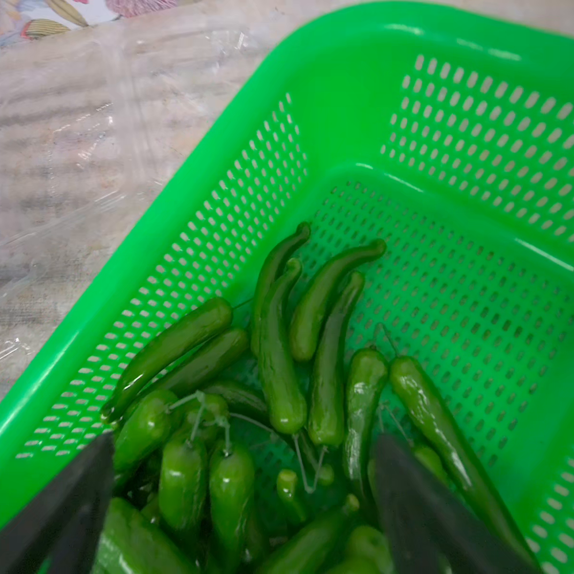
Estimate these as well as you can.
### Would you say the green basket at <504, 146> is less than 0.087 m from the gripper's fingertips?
No.

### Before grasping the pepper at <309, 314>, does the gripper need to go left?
No.

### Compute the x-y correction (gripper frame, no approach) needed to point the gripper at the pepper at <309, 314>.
0.040 m to the right; 0.021 m down.

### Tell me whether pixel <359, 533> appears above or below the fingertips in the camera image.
Below.

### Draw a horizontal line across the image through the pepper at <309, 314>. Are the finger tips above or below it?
Below.

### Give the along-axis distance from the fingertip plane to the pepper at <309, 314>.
0.106 m.

